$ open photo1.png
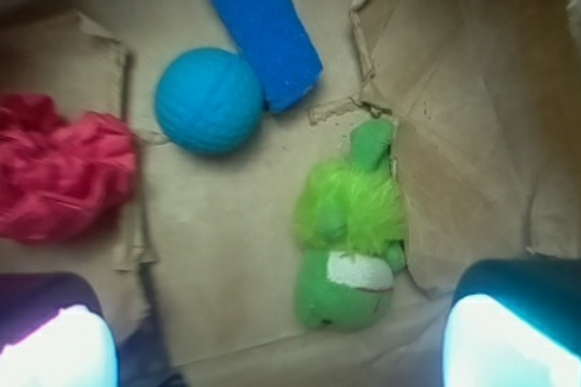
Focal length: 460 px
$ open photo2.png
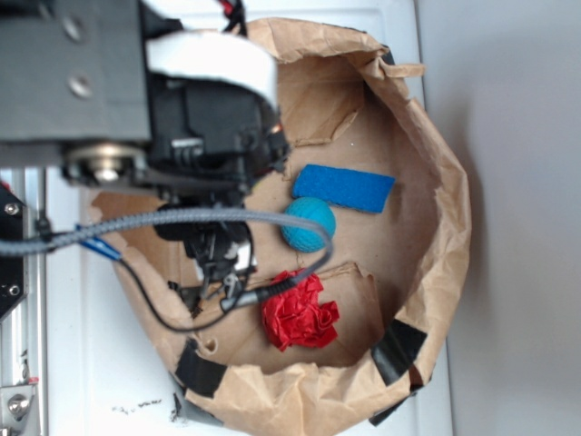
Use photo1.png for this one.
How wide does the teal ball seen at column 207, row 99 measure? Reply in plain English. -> About 1.5 in.
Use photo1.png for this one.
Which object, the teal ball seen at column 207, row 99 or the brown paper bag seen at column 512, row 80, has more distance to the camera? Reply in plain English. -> Farther: the brown paper bag
